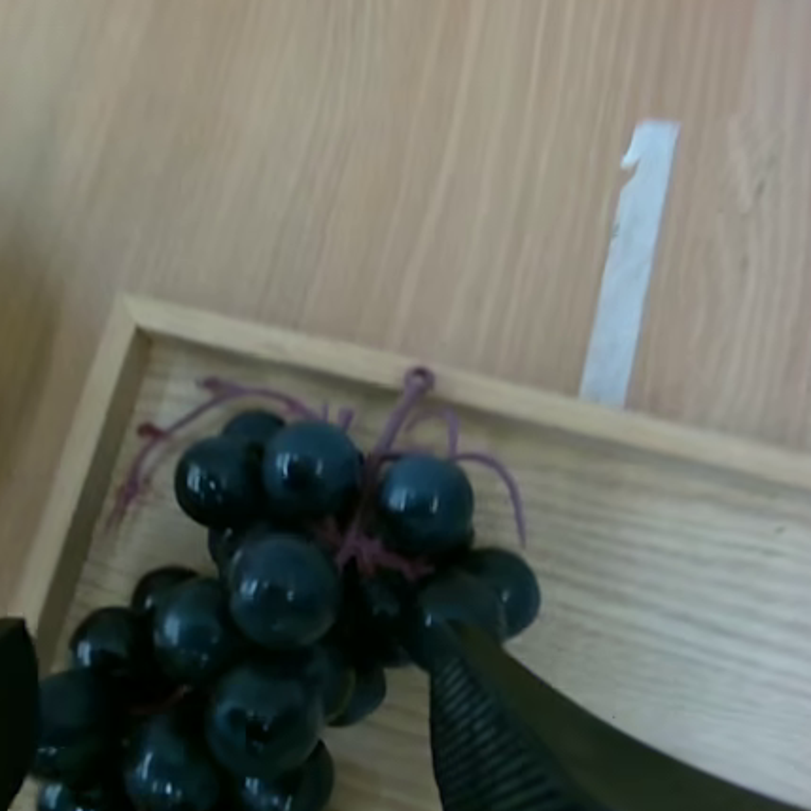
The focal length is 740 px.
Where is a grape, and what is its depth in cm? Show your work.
Pixel: (275, 634)
Edge pixels: (227, 589), (341, 589)
Span in pixels = 341 − 227 = 114 px
Physical span ≈ 2.1 cm
Depth = focal length × physical span ÷ span in pixels = 740 × 2.1 ÷ 114 = 13.6 cm
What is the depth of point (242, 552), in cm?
13.9
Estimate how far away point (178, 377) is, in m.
0.203
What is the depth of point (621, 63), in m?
0.213
